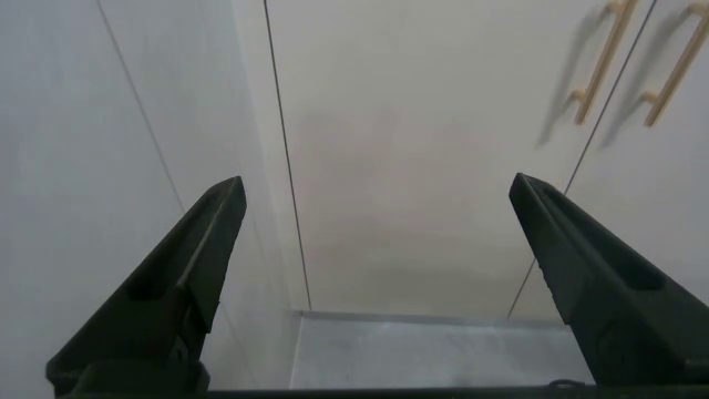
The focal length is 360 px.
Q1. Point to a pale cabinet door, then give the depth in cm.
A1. (x=421, y=166), 48.6cm

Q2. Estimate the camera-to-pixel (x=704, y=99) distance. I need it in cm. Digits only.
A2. 41.4

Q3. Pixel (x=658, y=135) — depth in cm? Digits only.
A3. 44.6

